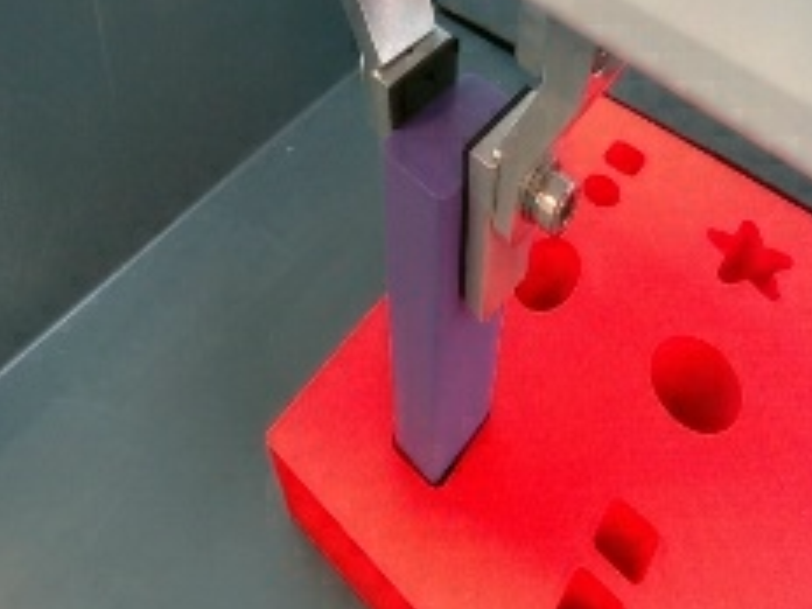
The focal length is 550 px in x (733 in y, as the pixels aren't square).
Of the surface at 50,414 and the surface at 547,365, the surface at 547,365 is higher.
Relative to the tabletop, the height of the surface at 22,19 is 9.4 cm.
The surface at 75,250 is 1.8 cm above the tabletop.
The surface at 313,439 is 4.9 cm above the tabletop.
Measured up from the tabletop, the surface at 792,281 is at 4.9 cm.
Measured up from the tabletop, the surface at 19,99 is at 7.4 cm.
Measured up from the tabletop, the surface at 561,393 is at 4.9 cm.
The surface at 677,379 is 3.0 cm above the tabletop.
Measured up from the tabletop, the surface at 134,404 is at 0.0 cm.
